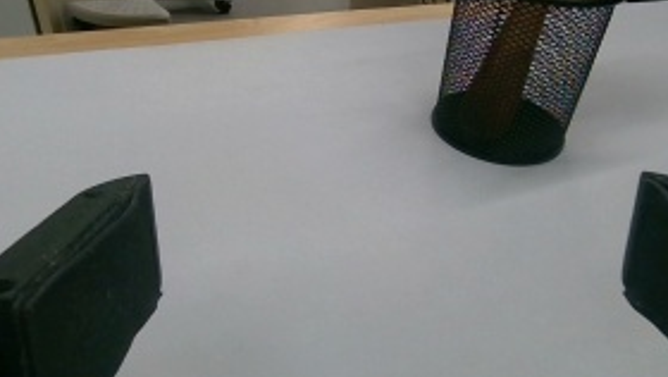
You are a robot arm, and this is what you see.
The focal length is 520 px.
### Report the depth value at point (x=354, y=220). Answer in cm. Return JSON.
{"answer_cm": 25.2}

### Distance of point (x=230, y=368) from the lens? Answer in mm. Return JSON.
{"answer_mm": 185}

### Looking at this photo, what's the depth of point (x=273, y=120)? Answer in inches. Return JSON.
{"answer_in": 12.6}

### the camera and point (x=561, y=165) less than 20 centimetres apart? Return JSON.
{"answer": false}

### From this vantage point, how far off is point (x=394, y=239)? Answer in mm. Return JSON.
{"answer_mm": 242}

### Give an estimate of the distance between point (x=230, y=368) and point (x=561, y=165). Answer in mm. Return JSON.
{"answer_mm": 220}

